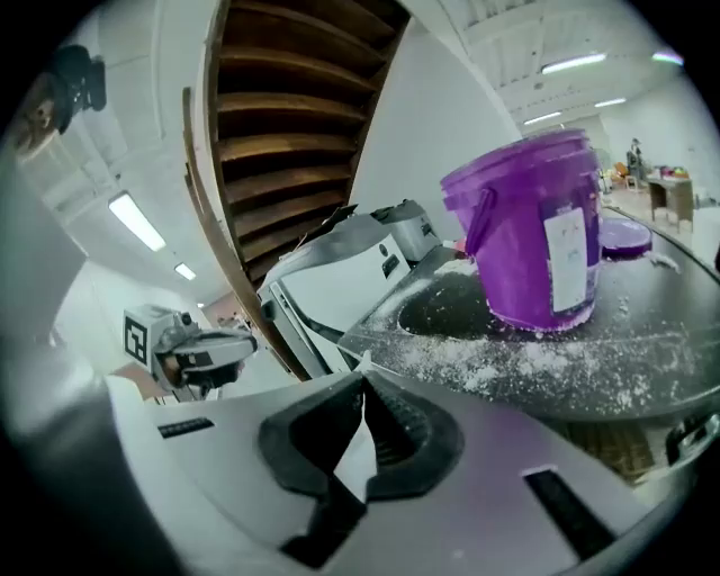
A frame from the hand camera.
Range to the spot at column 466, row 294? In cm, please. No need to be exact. Approximately 25 cm.
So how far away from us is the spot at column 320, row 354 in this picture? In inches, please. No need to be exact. Depth: 27 in.
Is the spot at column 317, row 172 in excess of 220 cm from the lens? no
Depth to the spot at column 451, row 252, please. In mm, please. Around 448 mm.
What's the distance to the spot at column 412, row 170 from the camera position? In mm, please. The depth is 1228 mm.
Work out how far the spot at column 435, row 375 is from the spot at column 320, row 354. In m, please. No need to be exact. Around 0.61 m.
